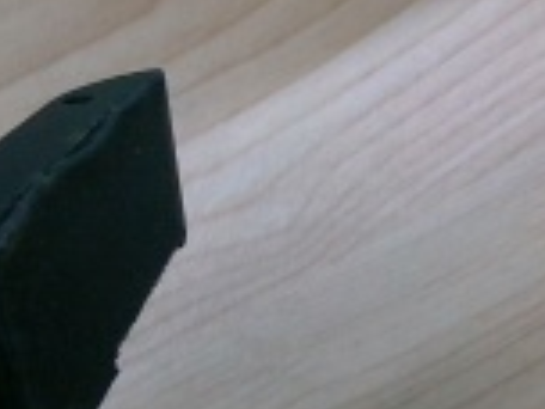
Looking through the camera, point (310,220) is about 0.158 m away.
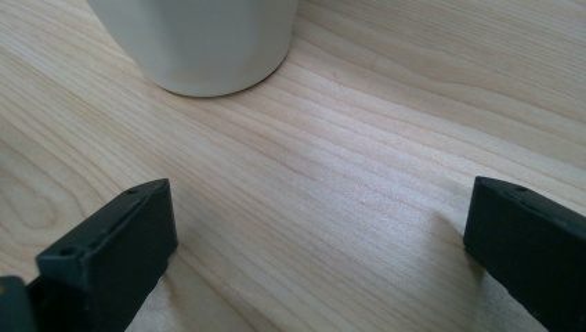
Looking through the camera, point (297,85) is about 0.125 m away.
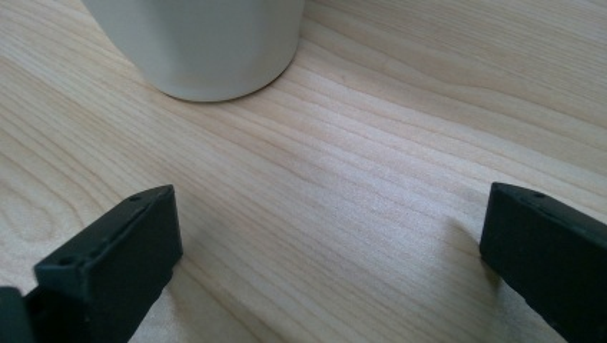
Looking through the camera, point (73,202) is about 0.103 m away.
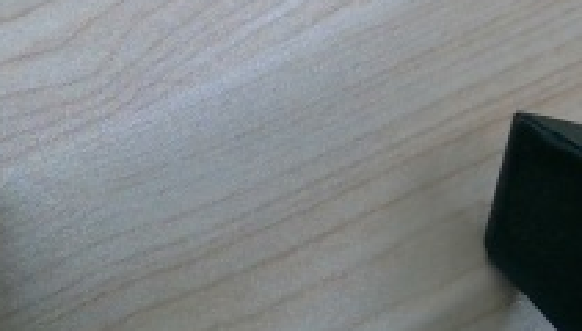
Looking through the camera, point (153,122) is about 0.109 m away.
